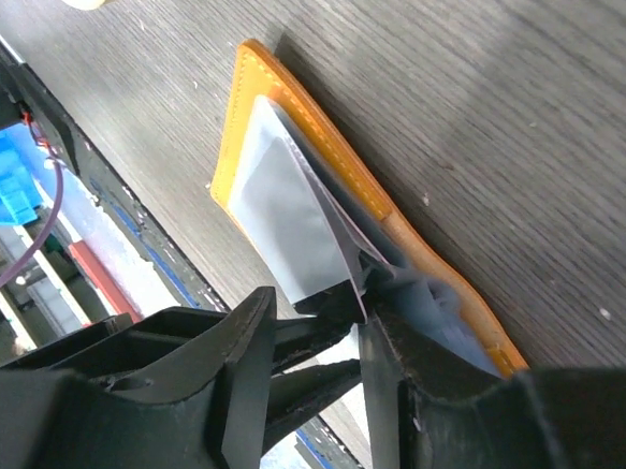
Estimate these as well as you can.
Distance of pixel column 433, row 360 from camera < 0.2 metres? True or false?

true

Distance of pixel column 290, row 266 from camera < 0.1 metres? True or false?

false

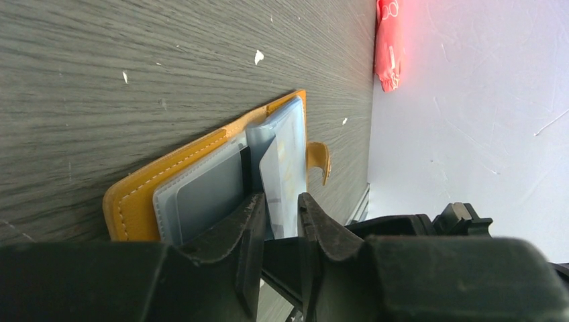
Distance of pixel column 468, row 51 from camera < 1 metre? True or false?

true

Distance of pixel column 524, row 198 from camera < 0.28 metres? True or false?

false

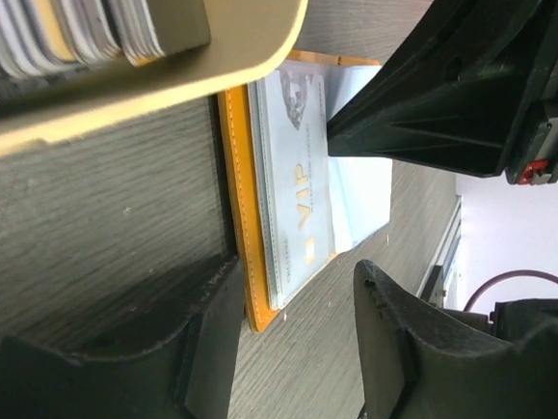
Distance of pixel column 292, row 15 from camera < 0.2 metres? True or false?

true

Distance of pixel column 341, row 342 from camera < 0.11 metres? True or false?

false

